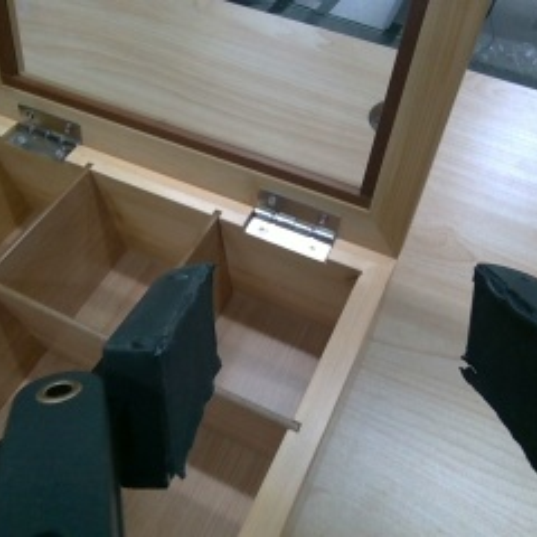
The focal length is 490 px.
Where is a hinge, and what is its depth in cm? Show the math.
Location: (285, 222)
Edge pixels: (254, 210), (333, 241)
Apparent span = √((333 − 254)² + (241 − 210)²) = 85 px
True span ≈ 3.8 cm
Depth = focal length × true span ÷ apparent span = 490 × 3.8 ÷ 85 = 21.9 cm
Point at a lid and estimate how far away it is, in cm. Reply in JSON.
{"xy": [229, 95], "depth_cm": 37.5}
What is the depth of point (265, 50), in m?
0.410
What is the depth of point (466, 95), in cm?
38.2
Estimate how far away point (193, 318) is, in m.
0.083
